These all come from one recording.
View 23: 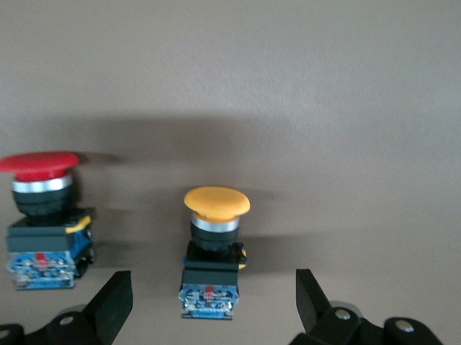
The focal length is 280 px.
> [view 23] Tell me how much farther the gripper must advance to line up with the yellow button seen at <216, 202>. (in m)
0.006m or so.
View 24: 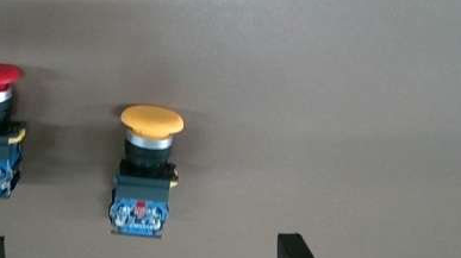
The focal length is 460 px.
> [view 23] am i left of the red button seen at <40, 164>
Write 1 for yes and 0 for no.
0
